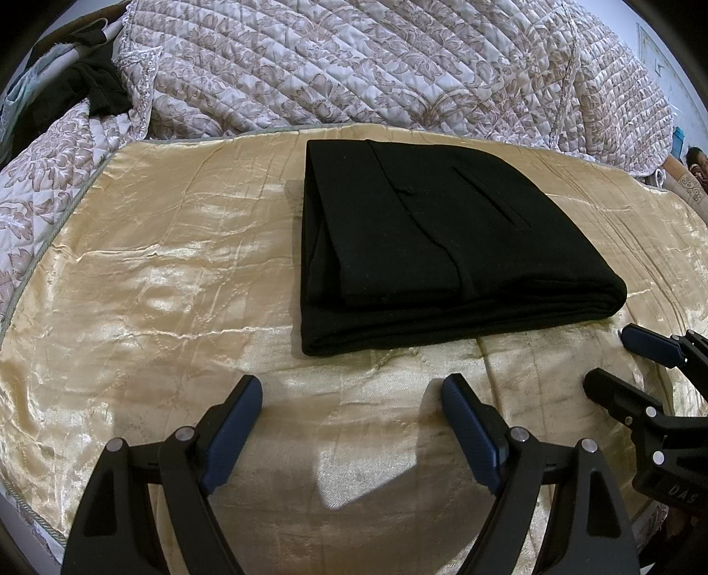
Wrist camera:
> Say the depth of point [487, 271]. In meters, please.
0.109
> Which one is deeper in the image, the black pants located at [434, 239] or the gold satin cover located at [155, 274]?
gold satin cover
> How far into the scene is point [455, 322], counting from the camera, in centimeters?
11.7
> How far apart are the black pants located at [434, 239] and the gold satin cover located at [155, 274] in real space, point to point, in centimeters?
18.5
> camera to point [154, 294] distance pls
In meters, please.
0.149
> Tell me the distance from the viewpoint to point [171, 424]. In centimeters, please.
9.6
